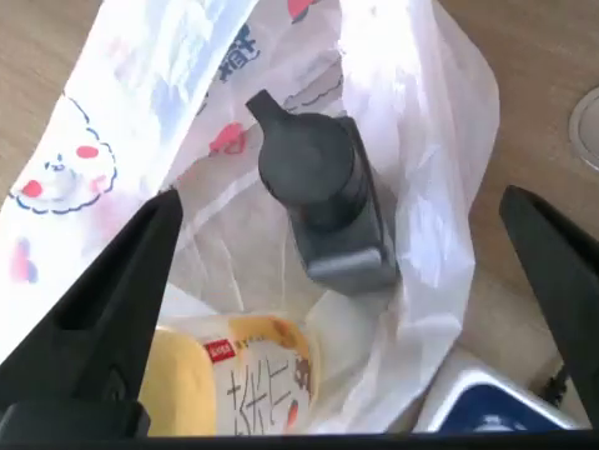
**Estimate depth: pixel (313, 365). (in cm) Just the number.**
21.0

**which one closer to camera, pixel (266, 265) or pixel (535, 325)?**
pixel (535, 325)

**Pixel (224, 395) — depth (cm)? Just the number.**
12.8

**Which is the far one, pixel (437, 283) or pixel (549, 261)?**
pixel (437, 283)

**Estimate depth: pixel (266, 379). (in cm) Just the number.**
15.4

